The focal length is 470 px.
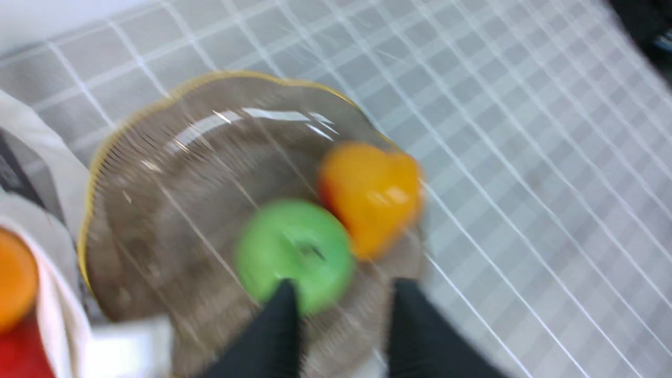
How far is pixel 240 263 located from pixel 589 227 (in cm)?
37.1

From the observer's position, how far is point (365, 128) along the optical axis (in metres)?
0.39

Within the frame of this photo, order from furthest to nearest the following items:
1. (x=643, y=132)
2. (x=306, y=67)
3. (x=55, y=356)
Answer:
(x=643, y=132) → (x=306, y=67) → (x=55, y=356)

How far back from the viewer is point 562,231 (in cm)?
47.7

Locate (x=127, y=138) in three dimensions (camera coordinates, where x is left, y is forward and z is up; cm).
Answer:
(14.1, 31.9, 3.8)

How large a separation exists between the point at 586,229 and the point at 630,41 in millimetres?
324

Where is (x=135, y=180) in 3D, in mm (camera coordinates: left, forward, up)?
(143, 334, 10)

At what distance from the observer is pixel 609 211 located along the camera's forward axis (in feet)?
1.67

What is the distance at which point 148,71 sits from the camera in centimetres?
38.4

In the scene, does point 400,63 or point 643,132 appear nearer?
point 400,63

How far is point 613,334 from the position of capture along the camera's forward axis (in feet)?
1.49

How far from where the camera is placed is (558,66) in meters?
0.56

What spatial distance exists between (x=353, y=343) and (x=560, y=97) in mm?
377

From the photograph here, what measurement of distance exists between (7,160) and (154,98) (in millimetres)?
111

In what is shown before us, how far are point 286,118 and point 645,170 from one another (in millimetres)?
431

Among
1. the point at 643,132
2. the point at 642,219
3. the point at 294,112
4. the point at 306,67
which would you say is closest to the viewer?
the point at 294,112

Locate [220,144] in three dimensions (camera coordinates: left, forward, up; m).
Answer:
(0.093, 0.376, 0.040)

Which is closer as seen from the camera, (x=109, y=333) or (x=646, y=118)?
(x=109, y=333)

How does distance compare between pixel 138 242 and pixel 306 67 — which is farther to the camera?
pixel 306 67

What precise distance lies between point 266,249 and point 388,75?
0.855ft

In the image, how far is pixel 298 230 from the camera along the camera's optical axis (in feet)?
0.98

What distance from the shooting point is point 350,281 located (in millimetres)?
379

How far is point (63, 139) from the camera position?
1.122ft
